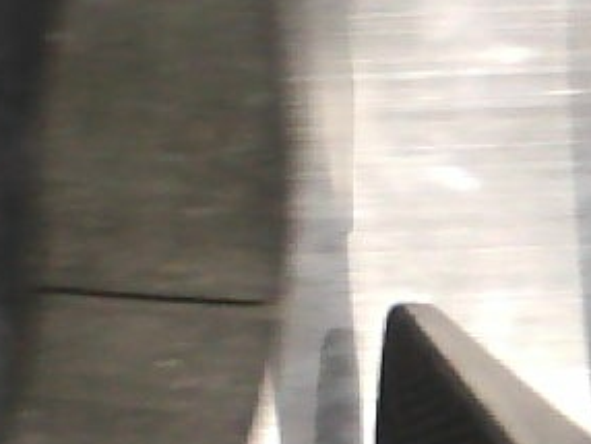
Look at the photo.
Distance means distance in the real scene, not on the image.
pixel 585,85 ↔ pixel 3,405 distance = 9.2 cm
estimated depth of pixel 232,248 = 13.7 cm
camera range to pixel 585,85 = 14.5 cm
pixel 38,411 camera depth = 14.1 cm
